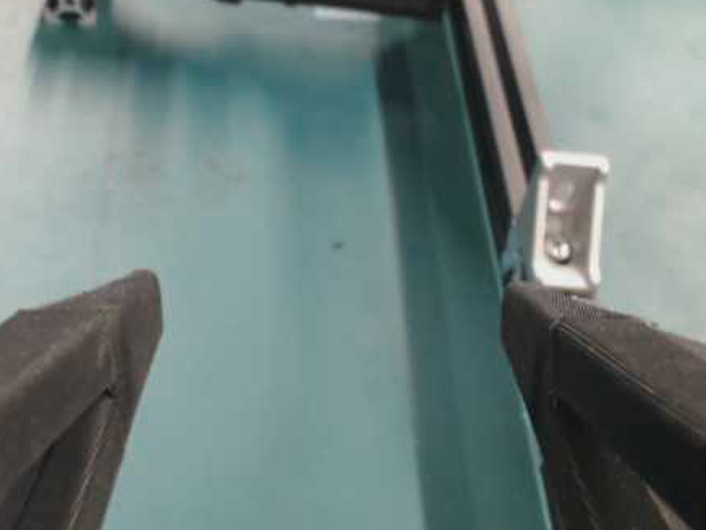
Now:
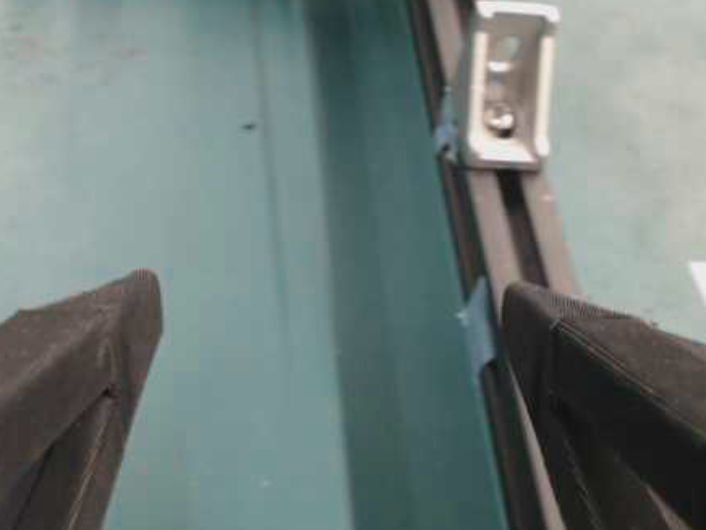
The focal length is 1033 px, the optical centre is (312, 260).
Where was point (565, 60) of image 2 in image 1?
[614, 196]
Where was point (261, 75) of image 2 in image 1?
[347, 199]
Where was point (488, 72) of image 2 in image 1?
[548, 210]
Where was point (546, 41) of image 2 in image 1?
[598, 187]
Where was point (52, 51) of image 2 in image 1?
[170, 174]
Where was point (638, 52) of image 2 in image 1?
[677, 185]
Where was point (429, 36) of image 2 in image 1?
[496, 173]
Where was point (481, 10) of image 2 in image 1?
[543, 161]
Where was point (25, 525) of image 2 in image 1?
on the gripper
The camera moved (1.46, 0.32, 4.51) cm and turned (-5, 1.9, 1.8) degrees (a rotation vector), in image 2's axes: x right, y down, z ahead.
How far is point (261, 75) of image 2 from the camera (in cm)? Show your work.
Match in image 1: (347, 199)
Lens distortion: small
Without the rotation = (347, 199) rotated by (5, -1.9, -1.8) degrees = (310, 107)
Shift in x = 310 - 261 = 49 px
Pixels from centre = 310 - 312 = -2 px
Depth = (focal length * move right - pixels from centre * move ahead) / shift = (1033 * 1.46 - (-2) * 4.51) / 49 = (1508.18 - (-9.02)) / 49 = 1517.2 / 49 = 31.0 cm
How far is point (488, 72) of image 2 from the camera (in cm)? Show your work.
Match in image 1: (548, 210)
Lens distortion: small
Without the rotation = (548, 210) rotated by (5, -1.9, -1.8) degrees = (511, 113)
Shift in y = 113 - 72 = 41 px
Pixels from centre = 113 - 260 = -147 px
Depth = (focal length * move down - pixels from centre * move ahead) / shift = (1033 * 0.32 - (-147) * 4.51) / 41 = (330.56 - (-662.97)) / 41 = 993.53 / 41 = 24.2 cm
